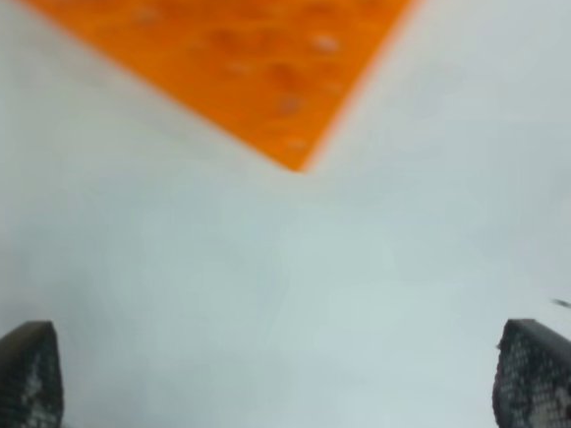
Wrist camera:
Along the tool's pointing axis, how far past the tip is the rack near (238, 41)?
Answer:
Around 23.4 cm to go.
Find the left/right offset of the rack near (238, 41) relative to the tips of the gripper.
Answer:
0.6 cm to the left to line up with the rack near (238, 41).
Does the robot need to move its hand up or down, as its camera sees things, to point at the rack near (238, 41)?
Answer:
Needs to go up.
